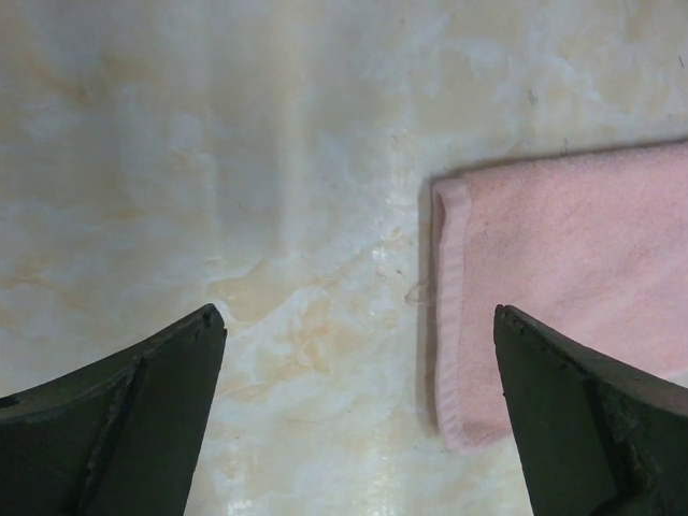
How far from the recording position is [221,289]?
0.731ft

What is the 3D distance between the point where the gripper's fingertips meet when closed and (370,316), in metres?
0.103

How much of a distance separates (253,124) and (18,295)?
0.402 feet

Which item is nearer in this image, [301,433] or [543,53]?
[543,53]

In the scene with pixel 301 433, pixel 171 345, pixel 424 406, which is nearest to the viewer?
pixel 171 345

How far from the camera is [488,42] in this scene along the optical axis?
22.6cm

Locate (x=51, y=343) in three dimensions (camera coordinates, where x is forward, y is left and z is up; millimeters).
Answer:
(207, 129, -38)

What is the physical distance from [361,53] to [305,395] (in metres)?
0.176

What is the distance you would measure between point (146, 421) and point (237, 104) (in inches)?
5.72

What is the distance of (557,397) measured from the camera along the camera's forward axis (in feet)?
0.332

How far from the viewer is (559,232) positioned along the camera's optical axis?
267mm

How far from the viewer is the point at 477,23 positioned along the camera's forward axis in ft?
0.728

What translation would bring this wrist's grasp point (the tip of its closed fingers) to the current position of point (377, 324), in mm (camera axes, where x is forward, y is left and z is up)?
(105, -14, -17)

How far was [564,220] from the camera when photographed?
0.266 m

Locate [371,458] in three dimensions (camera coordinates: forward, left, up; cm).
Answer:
(28.2, -1.7, -12.2)

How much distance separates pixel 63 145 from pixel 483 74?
0.632 feet

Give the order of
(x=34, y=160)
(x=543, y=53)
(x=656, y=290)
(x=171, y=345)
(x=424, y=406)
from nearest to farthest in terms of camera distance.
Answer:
(x=171, y=345) → (x=34, y=160) → (x=543, y=53) → (x=424, y=406) → (x=656, y=290)

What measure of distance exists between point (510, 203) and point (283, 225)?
0.402 feet

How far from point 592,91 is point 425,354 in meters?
0.175

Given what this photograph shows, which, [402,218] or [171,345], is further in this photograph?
[402,218]

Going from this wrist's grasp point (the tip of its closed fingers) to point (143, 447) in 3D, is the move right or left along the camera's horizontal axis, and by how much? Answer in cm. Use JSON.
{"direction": "left", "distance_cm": 4.5}

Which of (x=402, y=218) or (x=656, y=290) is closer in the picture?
(x=402, y=218)

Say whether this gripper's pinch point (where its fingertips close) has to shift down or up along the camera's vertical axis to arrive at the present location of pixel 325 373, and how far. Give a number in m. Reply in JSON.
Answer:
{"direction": "down", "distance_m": 0.044}

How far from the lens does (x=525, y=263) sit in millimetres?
265

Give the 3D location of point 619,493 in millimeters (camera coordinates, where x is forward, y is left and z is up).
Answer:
(77, -47, -40)

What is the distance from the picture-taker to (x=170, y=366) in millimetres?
108

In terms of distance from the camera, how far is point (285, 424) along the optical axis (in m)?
0.256
